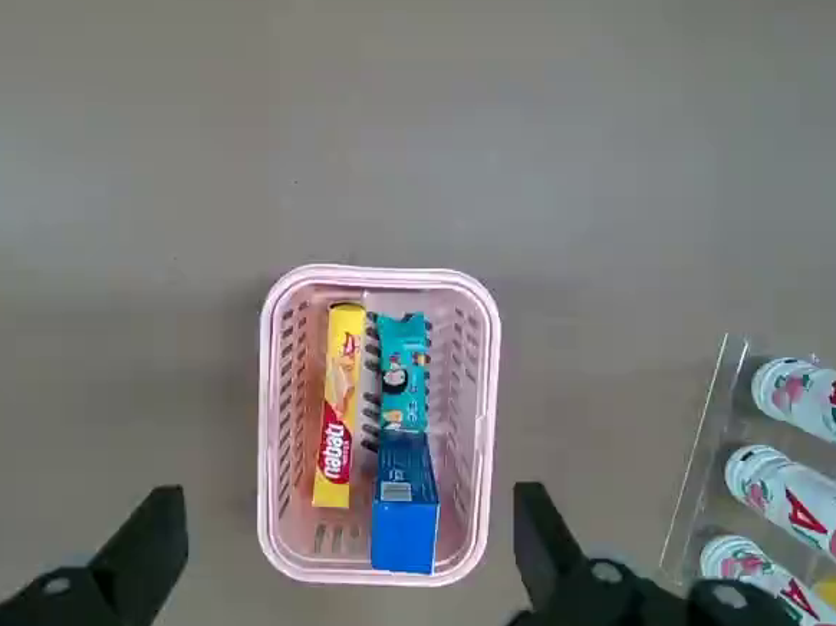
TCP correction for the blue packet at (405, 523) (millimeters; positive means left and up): (-24, -169)
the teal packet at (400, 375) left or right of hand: right
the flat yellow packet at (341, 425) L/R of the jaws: left
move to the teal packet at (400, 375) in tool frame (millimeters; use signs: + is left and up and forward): (-22, -82, 419)
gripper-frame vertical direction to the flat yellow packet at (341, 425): down
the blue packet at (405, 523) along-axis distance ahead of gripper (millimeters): 281
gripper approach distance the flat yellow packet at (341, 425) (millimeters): 358
